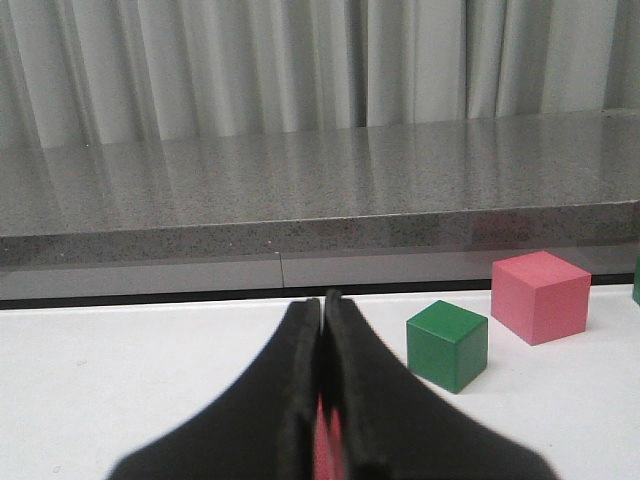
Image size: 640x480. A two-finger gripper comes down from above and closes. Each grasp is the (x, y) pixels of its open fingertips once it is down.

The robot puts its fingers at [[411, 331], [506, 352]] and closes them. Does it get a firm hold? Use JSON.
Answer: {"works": true}

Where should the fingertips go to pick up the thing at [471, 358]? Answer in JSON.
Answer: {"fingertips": [[395, 345], [500, 351]]}

